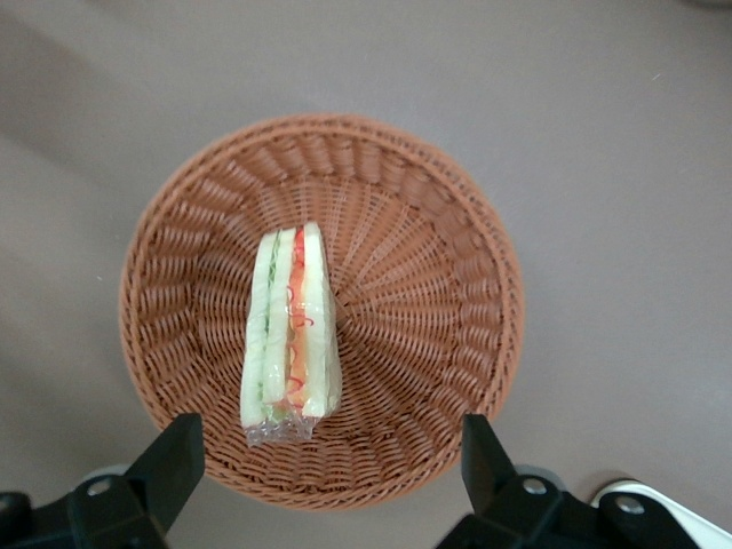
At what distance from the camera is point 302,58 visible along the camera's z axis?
35.3cm

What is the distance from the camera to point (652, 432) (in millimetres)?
391

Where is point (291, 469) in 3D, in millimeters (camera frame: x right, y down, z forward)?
(-62, 151, 353)

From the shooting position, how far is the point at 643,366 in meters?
0.384

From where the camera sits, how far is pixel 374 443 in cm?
36.3

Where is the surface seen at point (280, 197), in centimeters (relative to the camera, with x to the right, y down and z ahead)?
(-7.0, -6.6, 35.2)

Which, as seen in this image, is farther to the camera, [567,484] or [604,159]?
[567,484]

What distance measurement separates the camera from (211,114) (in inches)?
14.08

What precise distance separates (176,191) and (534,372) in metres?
0.320

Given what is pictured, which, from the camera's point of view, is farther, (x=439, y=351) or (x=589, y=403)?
(x=589, y=403)

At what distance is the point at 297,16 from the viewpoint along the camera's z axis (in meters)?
0.350

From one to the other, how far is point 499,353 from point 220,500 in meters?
0.279

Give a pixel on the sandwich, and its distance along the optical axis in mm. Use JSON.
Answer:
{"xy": [289, 333], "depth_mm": 279}

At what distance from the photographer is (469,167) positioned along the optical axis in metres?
0.363

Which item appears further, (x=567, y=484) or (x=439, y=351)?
(x=567, y=484)

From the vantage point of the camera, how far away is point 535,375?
38.4cm

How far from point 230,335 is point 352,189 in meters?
0.155

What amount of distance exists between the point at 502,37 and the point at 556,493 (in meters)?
0.356
